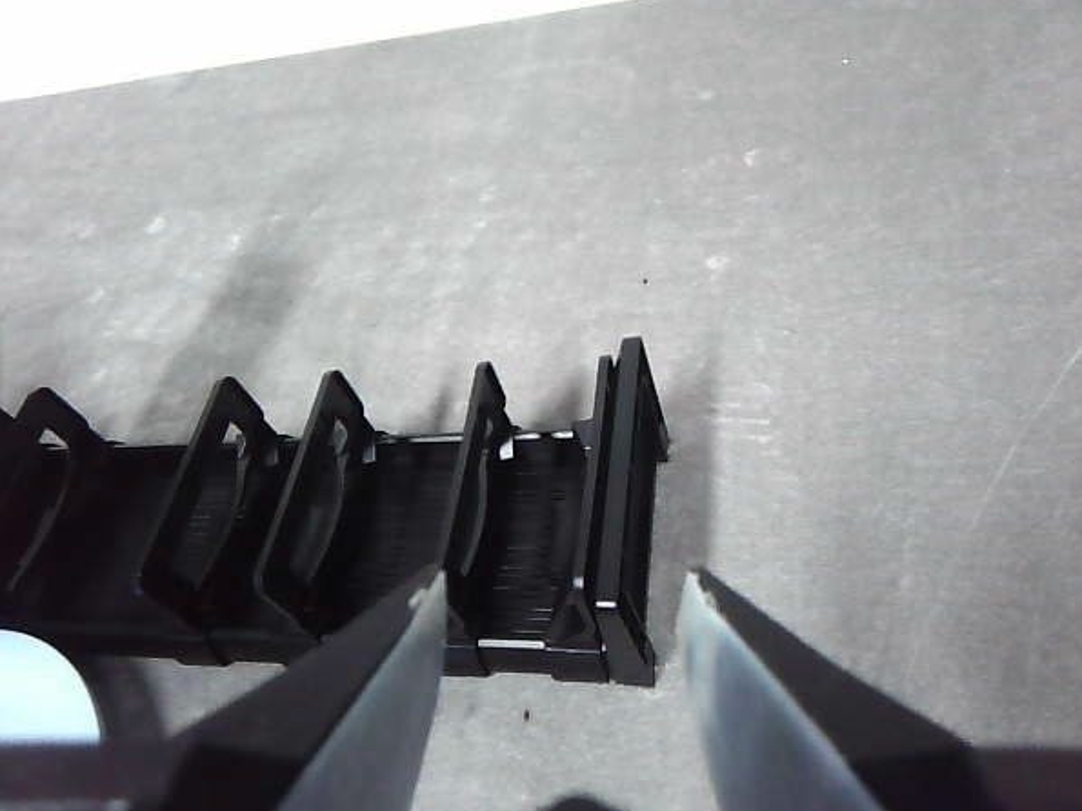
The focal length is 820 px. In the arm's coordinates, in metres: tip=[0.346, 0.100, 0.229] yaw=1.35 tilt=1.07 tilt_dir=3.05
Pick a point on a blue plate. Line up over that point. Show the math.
Blue plate: at (26, 686)
Where the gripper would land: below the image
Gap right in the image ≈ -0.303 m
Gap up in the image ≈ 0.093 m
Image right, in the arm's axes = (cos(yaw), sin(yaw)) = (cos(1.35), sin(1.35)) = (0.219, 0.976)
Image up, in the arm's axes = (-sin(yaw), cos(yaw)) = (-0.976, 0.219)
Move = gap right × image right + gap up × image up = -0.303 × (0.219, 0.976) + 0.093 × (-0.976, 0.219) = (-0.157, -0.275) m
Goal = tip + move = (0.346, 0.100) + (-0.157, -0.275) = (0.189, -0.175) m
Distance to move = √((-0.157)² + (-0.275)²) = 0.317 m
Already lined up (within 0.02 m)? 0.317 ≥ 0.02, so no
